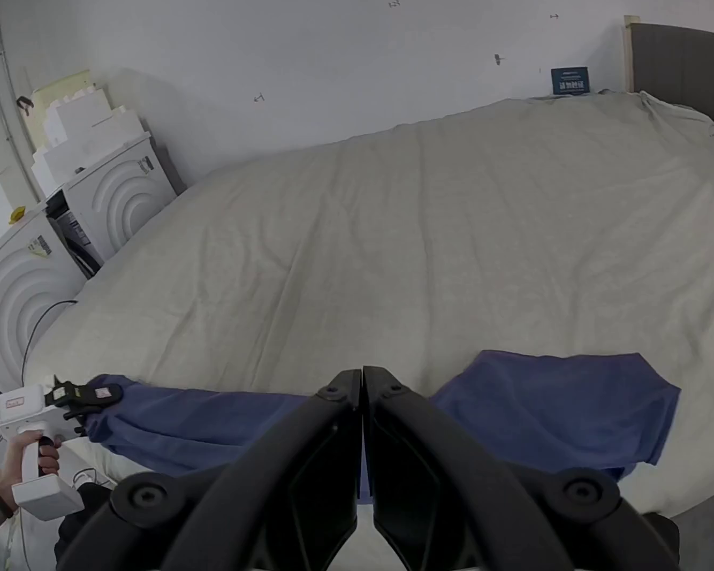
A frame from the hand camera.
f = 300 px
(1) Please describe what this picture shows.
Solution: The picture shows a dark gripper in front of a large surface covered with a pale sheet, on which a blue piece of fabric lies, while a hand at the left holds another gripping device and white front-loading machines stand near the wall.
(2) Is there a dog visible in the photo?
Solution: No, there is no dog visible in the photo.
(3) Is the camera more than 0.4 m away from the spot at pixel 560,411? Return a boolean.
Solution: false
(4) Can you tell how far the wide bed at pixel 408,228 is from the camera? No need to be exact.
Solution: 0.49 m
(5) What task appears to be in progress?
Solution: Someone appears to be using hand-held grippers to handle or fold a piece of fabric.
